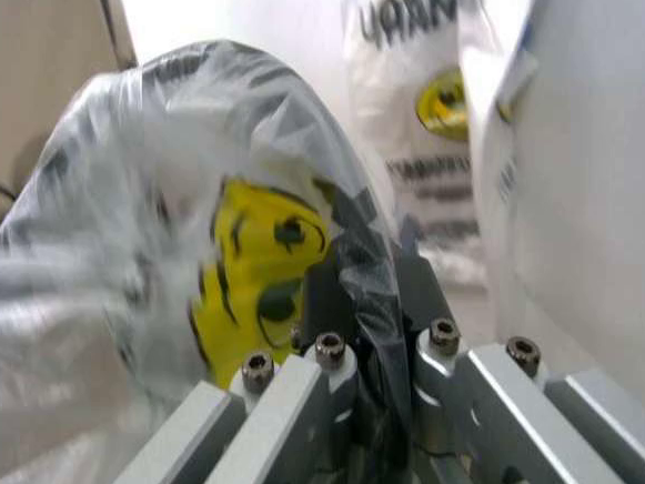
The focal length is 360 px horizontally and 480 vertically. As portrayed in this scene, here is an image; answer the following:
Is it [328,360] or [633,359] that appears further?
[633,359]

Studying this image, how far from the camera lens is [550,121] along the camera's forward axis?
355mm

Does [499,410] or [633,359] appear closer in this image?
[499,410]

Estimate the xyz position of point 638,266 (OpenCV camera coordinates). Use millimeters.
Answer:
(302, 18, 343)

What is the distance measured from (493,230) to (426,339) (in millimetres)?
237

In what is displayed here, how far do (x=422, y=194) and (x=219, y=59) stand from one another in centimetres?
35.9

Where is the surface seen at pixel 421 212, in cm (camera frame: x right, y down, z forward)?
(12.9, -2.9, 47.4)

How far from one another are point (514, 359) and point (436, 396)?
0.02 m

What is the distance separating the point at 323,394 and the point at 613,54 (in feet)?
1.21

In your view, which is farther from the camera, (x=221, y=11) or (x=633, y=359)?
(x=221, y=11)

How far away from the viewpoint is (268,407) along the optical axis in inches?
2.86

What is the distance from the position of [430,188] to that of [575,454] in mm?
412

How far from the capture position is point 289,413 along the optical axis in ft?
0.23

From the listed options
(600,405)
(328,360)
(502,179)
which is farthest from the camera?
(502,179)

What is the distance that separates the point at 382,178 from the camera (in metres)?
0.49

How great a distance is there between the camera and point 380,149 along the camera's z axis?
47.8 cm

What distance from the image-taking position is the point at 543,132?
14.23 inches

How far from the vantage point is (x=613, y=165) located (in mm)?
333

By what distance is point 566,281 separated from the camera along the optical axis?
0.39 meters

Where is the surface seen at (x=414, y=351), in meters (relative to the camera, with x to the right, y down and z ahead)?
(0.026, 0.023, 0.101)

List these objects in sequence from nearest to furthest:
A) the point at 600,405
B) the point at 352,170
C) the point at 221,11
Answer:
the point at 600,405, the point at 352,170, the point at 221,11

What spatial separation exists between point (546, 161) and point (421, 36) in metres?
0.16

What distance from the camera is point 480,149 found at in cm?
28.3
